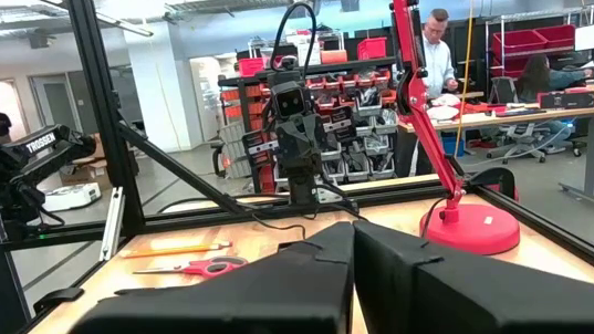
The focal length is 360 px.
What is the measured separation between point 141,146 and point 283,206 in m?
0.311

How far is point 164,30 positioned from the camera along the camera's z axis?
4.937 meters

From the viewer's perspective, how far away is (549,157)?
366.9 centimetres

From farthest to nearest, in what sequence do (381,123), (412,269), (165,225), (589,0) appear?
(589,0)
(381,123)
(165,225)
(412,269)

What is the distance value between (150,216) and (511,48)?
425.9cm

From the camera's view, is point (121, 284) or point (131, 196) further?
point (131, 196)

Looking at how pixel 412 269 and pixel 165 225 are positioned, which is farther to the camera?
pixel 165 225

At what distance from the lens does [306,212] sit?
0.753m

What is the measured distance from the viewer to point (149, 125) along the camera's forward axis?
506.0cm

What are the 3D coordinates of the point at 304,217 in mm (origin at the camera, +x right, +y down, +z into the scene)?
(17, 104, 736)

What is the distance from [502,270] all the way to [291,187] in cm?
69.5

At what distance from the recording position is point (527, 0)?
4.454m

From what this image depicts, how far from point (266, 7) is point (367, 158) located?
3.517 metres

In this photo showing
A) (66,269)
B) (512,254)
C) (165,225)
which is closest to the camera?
(512,254)

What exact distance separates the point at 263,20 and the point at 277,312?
211.37 inches

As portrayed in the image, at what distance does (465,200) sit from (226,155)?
93.20 inches

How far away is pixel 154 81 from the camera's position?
500.2cm

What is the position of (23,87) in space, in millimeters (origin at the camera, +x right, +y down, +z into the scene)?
(-3416, -989, 4635)

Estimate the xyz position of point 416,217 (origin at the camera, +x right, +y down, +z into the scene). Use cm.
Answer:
(22.5, 9.5, 65.8)

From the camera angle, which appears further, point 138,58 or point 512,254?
point 138,58

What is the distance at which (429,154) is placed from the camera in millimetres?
485

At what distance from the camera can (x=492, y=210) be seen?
0.559m

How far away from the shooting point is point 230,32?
5001mm
